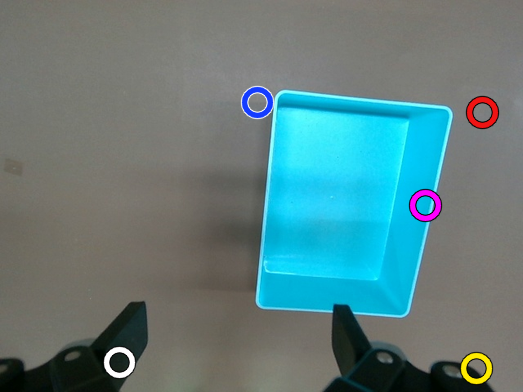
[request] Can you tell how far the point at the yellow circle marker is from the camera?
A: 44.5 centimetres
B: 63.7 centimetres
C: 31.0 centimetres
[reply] B
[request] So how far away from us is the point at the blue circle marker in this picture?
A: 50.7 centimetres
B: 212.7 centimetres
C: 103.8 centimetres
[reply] A
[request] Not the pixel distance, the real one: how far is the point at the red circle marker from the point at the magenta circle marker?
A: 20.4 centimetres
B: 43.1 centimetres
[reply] A
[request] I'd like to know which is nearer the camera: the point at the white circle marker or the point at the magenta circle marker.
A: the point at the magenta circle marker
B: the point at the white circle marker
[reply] B
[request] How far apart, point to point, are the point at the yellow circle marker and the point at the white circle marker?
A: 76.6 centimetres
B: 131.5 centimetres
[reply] A
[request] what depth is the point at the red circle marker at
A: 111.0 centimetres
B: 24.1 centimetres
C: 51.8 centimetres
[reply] C
